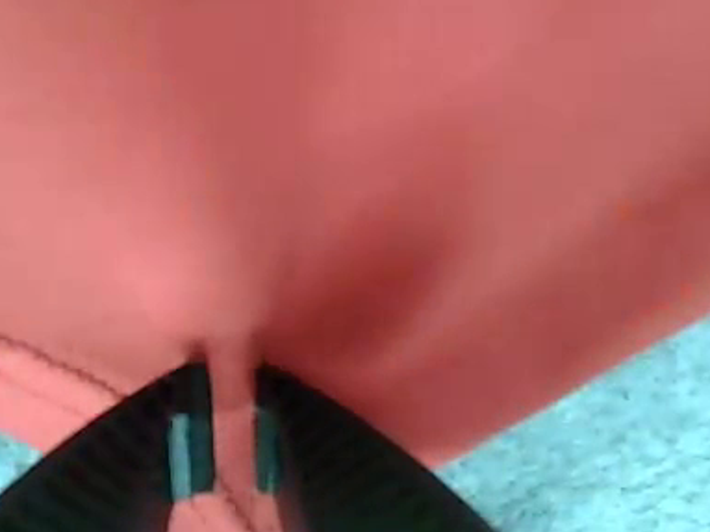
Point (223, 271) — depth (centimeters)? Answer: 11.8 centimeters.
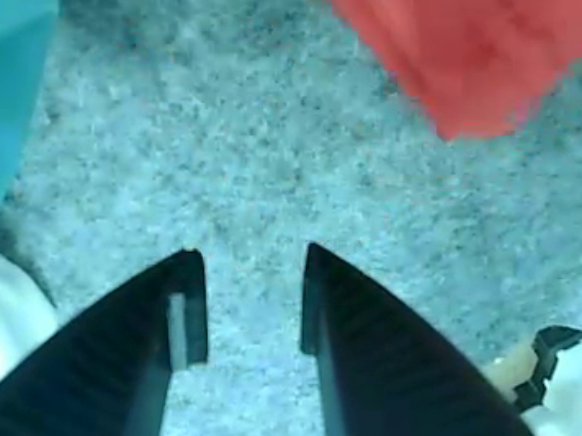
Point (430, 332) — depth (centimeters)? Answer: 11.1 centimeters.
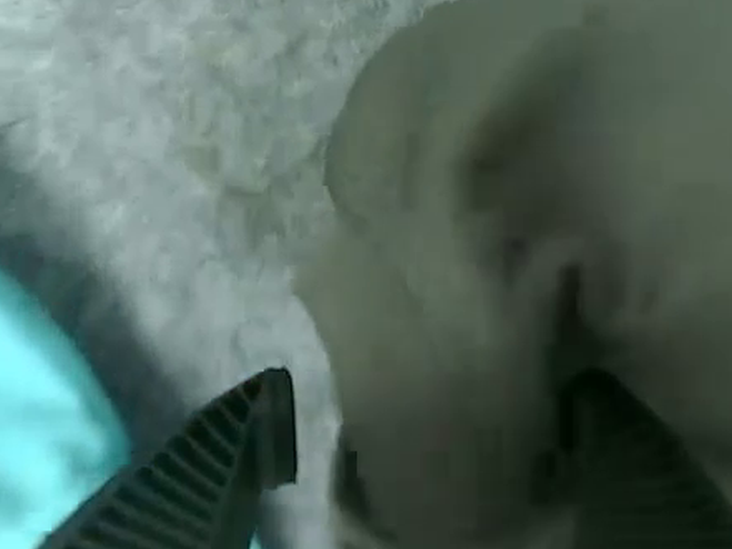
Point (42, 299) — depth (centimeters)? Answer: 15.6 centimeters.
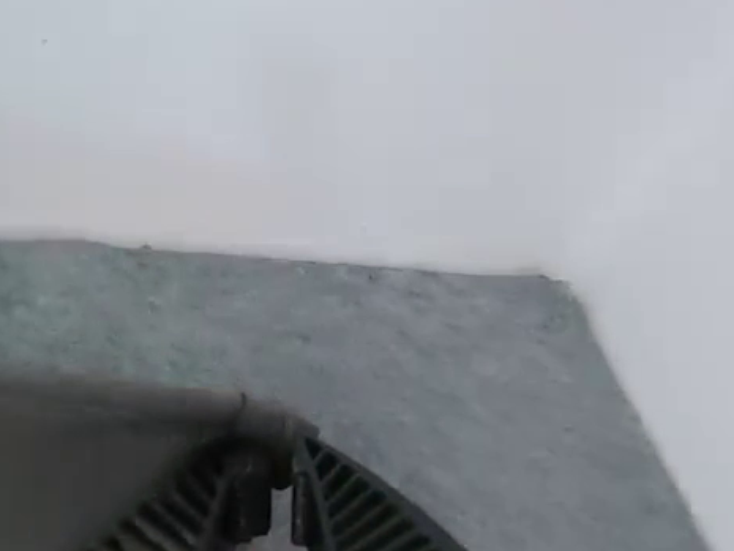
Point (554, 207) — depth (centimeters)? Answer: 56.2 centimeters.
